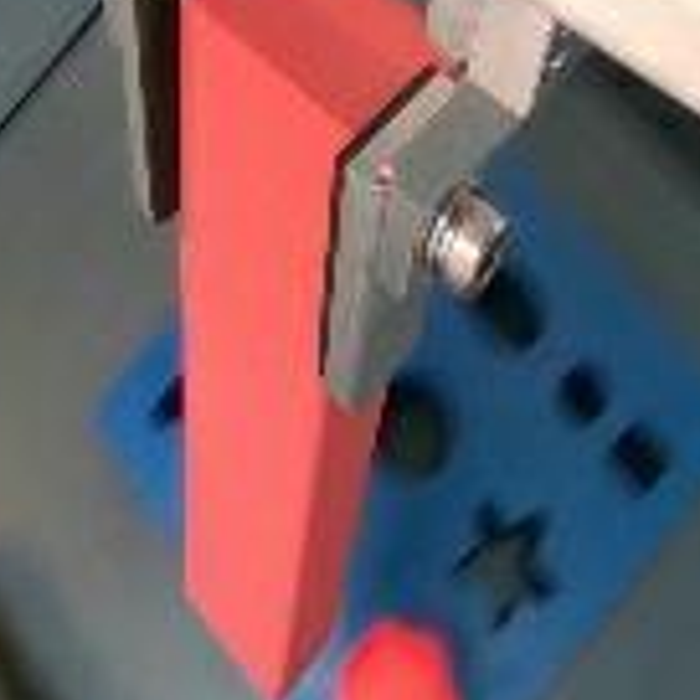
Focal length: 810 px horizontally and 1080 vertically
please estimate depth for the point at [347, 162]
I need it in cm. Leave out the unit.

12.0

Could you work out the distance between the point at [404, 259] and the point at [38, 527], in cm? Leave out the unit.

40.7

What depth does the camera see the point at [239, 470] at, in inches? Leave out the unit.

7.1

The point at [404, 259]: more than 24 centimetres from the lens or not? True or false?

false

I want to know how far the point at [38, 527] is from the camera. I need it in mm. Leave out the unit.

458

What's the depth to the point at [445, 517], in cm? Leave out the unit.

39.5

